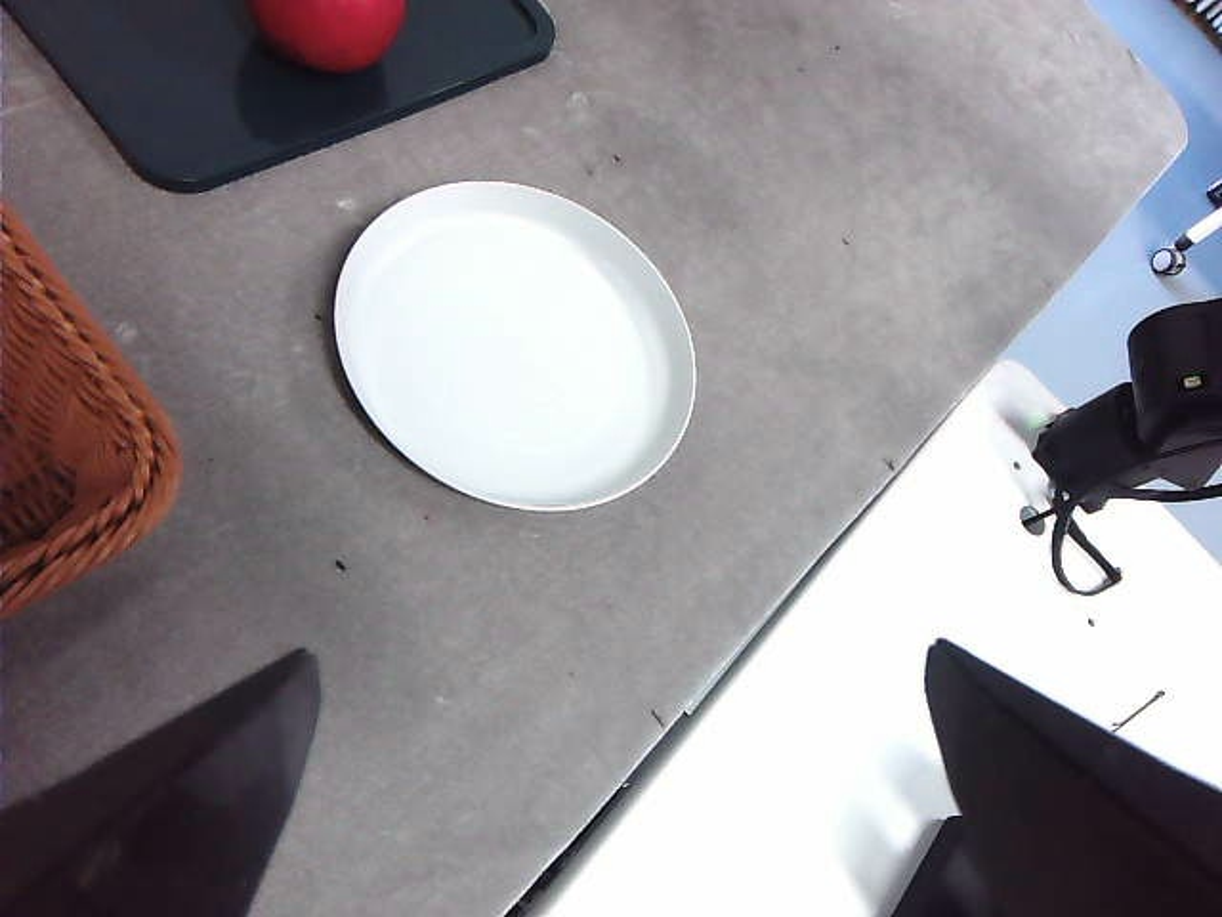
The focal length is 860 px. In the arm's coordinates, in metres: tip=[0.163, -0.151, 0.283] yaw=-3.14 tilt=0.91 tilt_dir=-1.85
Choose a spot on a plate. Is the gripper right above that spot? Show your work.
Plate: at (516, 342)
Going straight down, the gripper lands at: (408, 843)
Error right in the image ≈ 0.025 m
Error up in the image ≈ 0.237 m
Image right, in the arm's axes = (cos(yaw), sin(yaw)) = (cos(-3.14), sin(-3.14)) = (-1.000, -0.002)
Image up, in the arm's axes = (-sin(yaw), cos(yaw)) = (0.002, -1.000)
Move = error right * image right + error up * image up = 0.025 * (-1.000, -0.002) + 0.237 * (0.002, -1.000) = (-0.025, -0.237) m
Target = tip + move = (0.163, -0.151) + (-0.025, -0.237) = (0.138, -0.388) m
Length of the move = sqrt((-0.025)^2 + (-0.237)^2) = 0.238 m
Lined up (within 0.02 m)? 0.238 >= 0.02, so no
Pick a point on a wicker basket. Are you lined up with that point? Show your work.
Wicker basket: at (90, 467)
Going straight down, the gripper lands at: (408, 843)
Error right in the image ≈ -0.135 m
Error up in the image ≈ 0.121 m
Image right, in the arm's axes = (cos(yaw), sin(yaw)) = (cos(-3.14), sin(-3.14)) = (-1.000, -0.002)
Image up, in the arm's axes = (-sin(yaw), cos(yaw)) = (0.002, -1.000)
Move = error right * image right + error up * image up = -0.135 * (-1.000, -0.002) + 0.121 * (0.002, -1.000) = (0.135, -0.121) m
Target = tip + move = (0.163, -0.151) + (0.135, -0.121) = (0.298, -0.272) m
Length of the move = sqrt(0.135^2 + (-0.121)^2) = 0.181 m
Lined up (within 0.02 m)? 0.181 >= 0.02, so no
